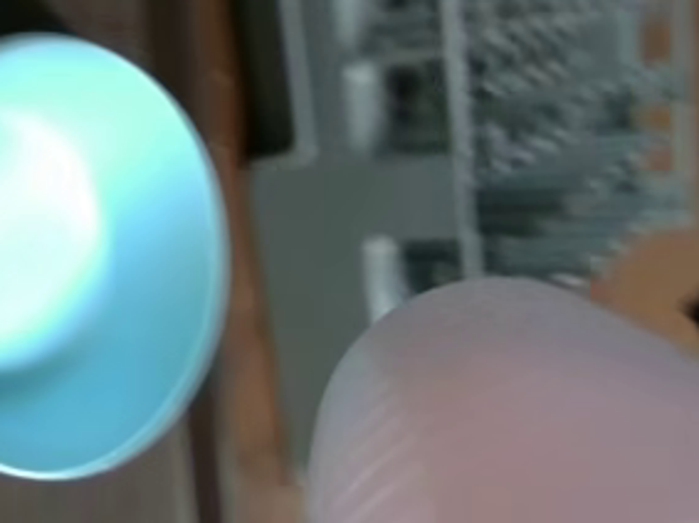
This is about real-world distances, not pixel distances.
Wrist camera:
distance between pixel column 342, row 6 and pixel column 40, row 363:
18.0 cm
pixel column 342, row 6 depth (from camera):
32.3 cm
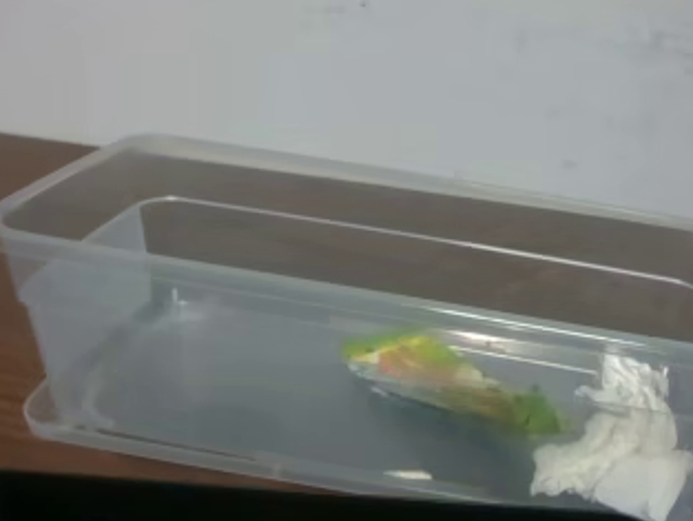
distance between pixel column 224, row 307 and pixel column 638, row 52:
39.4 cm
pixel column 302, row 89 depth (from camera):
60.9 cm
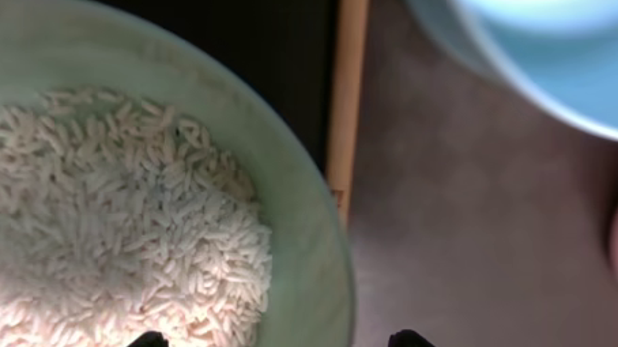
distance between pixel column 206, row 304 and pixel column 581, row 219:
12.3 cm
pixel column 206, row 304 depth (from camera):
11.8 cm
